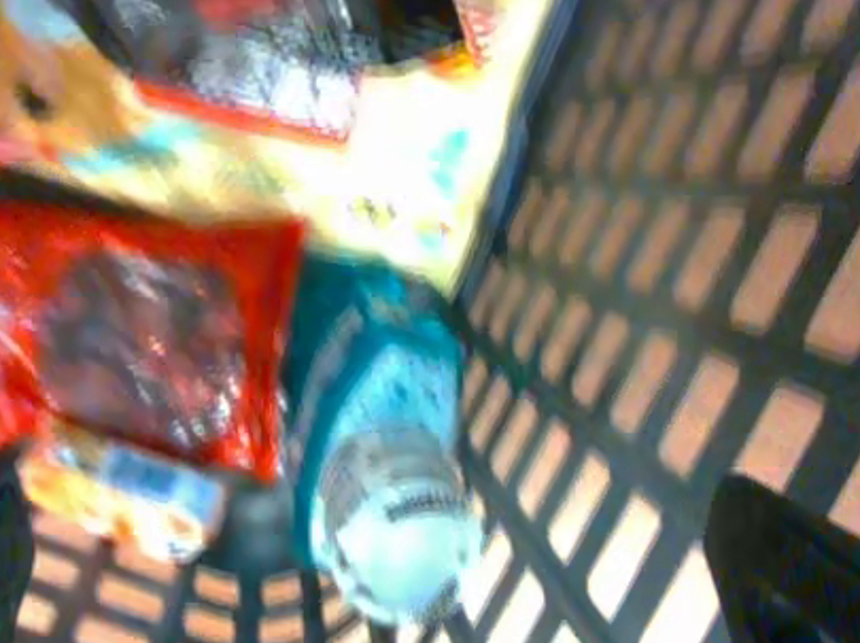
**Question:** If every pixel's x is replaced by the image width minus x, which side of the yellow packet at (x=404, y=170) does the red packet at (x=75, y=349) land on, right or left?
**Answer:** right

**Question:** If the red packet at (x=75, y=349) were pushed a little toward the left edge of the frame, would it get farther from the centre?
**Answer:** yes

